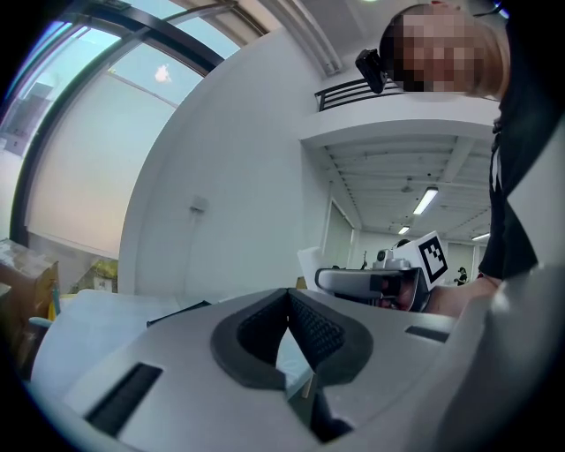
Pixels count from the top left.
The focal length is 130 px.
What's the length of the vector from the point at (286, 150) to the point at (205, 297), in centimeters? approx. 150.8 centimeters
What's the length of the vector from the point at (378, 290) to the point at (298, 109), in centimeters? approx. 204.6 centimeters
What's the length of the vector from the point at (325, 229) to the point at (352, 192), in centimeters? approx. 136.9 centimeters
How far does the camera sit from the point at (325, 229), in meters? approx. 2.245 meters
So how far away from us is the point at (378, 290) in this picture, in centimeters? approx. 12.4 centimeters
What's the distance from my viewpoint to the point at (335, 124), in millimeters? approx. 1263 millimeters
